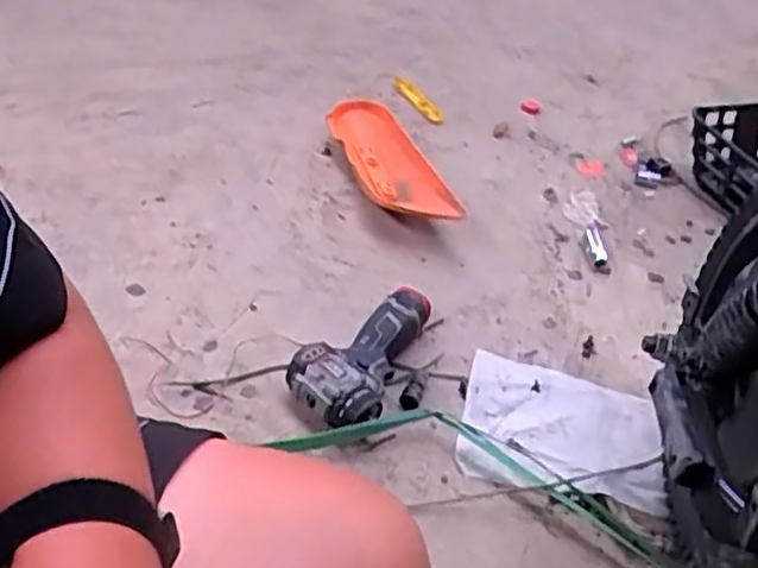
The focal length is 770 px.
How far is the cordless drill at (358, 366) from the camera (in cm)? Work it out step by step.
Opposite edges: (290, 391), (431, 304)
Real size: about 17.9 cm
Size in pixels = sqrt((431 - 290)^2 + (391 - 304)^2) = 166 px
Depth = focal length * real size / size in pixels = 770 * 17.9 / 166 = 83.0 cm
